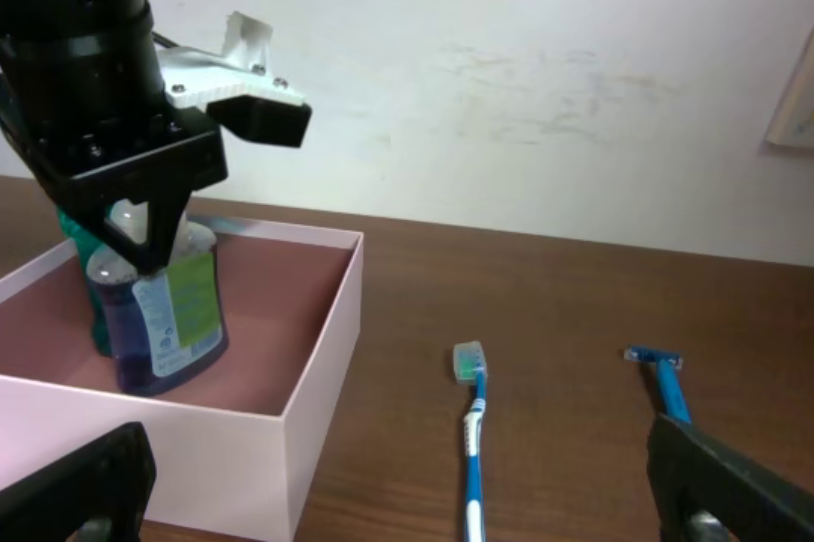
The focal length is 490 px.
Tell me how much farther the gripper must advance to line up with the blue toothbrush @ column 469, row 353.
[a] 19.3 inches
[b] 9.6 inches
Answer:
b
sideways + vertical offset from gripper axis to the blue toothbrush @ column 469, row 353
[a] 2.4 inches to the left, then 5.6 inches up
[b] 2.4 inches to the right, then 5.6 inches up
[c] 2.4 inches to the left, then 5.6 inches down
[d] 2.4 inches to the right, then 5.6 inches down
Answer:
d
